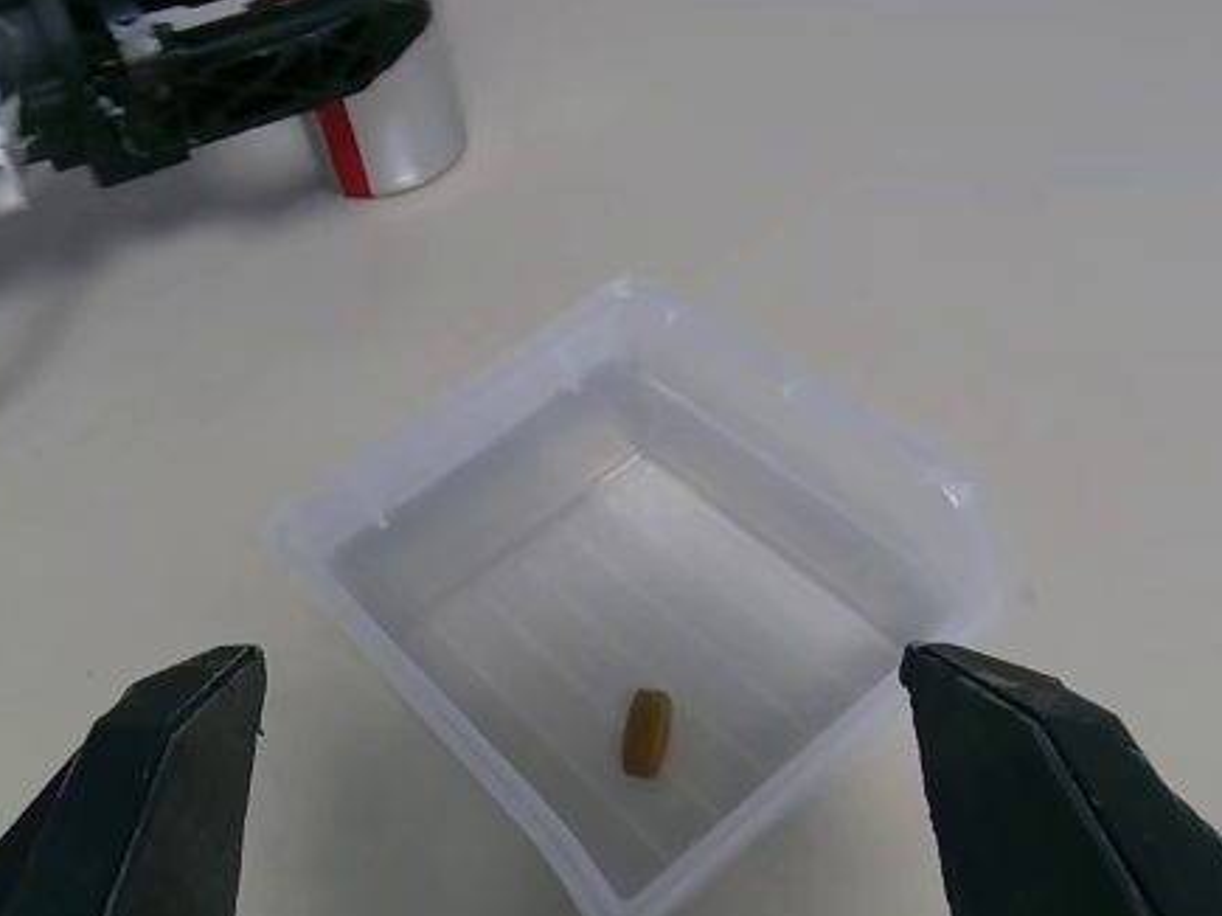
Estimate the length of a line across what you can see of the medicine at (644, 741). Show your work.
Physical span: about 1.9 cm
Endpoints: (641, 776), (650, 689)
Span in pixels = sqrt((650 - 641)^2 + (776 - 689)^2) = 87 px
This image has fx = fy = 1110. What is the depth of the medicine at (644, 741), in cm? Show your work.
Distance = focal length * physical span / span in pixels = 1110 * 1.9 / 87 = 24.2 cm
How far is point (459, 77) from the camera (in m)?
0.467
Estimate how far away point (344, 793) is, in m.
0.262
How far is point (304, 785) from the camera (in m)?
0.265
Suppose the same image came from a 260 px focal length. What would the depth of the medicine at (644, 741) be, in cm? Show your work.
Distance = focal length * physical span / span in pixels = 260 * 1.9 / 87 = 5.7 cm
